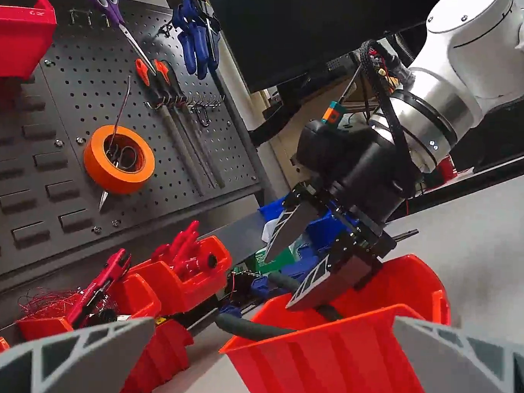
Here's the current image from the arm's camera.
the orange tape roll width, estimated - 11.3 centimetres
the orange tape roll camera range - 57.9 centimetres
